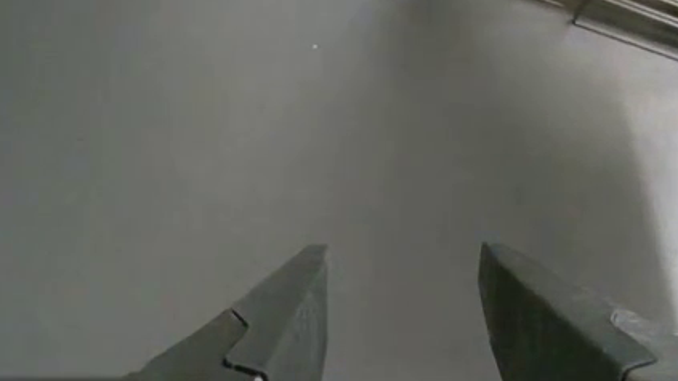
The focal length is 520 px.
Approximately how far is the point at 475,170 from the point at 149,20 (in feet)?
0.807

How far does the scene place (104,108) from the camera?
12.19 inches

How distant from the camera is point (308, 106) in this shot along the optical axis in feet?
1.146

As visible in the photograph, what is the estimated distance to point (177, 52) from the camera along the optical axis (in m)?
0.352

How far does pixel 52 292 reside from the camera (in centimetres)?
23.8

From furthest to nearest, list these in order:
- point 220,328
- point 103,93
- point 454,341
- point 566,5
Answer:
point 566,5, point 103,93, point 454,341, point 220,328

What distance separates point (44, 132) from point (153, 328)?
13.1 cm

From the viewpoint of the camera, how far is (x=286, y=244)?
280 mm

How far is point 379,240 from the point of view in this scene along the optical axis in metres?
0.295

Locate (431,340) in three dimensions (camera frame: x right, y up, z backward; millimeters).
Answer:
(47, -76, -263)

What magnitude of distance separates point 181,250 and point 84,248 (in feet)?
0.145

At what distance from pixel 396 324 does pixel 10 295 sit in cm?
17.6

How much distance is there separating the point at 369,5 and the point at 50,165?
0.280m

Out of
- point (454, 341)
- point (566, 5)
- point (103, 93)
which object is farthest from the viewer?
point (566, 5)

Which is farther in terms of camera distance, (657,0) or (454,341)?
(657,0)

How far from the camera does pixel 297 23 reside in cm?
40.4

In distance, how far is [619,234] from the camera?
1.115ft

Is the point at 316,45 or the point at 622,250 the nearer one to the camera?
the point at 622,250

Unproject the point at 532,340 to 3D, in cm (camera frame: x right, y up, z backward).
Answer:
(3.1, -2.4, -8.2)

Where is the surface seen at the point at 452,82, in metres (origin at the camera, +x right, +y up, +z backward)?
(0.089, 0.084, -0.402)

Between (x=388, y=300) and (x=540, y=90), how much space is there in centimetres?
24.9

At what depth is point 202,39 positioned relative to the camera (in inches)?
14.43

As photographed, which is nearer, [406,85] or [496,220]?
[496,220]
